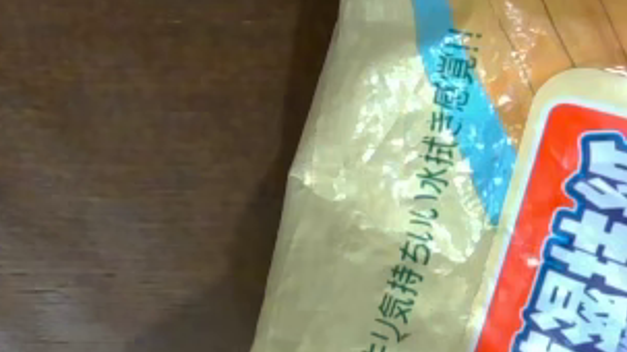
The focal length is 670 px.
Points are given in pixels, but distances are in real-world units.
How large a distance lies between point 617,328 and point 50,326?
147mm

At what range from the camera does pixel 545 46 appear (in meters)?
0.125

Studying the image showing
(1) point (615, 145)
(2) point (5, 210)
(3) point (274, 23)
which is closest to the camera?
(1) point (615, 145)

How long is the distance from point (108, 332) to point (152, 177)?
0.049m

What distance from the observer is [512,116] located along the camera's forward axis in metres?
0.131

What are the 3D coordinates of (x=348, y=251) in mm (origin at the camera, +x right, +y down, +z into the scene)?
(8, 16, 145)

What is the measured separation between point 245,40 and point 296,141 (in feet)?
0.091

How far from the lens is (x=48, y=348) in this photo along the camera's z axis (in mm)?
193

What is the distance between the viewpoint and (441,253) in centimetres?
14.4

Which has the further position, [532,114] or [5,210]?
[5,210]

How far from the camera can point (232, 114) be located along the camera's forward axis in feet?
0.551

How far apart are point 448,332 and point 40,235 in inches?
4.32

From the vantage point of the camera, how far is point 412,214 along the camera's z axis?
5.62 inches

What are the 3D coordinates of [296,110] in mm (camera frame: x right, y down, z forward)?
(-4, -16, 166)

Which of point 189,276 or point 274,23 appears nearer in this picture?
point 274,23

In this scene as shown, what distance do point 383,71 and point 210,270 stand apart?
7.8 cm

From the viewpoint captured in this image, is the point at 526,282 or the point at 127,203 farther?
the point at 127,203

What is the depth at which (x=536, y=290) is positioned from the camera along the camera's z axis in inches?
5.47

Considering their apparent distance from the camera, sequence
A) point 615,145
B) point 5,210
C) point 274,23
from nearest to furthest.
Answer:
point 615,145, point 274,23, point 5,210

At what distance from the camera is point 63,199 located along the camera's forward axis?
0.585 ft

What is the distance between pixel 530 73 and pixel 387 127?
0.099 feet

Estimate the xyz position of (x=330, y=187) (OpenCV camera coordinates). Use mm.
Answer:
(4, 2, 142)

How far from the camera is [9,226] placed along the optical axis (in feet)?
0.597
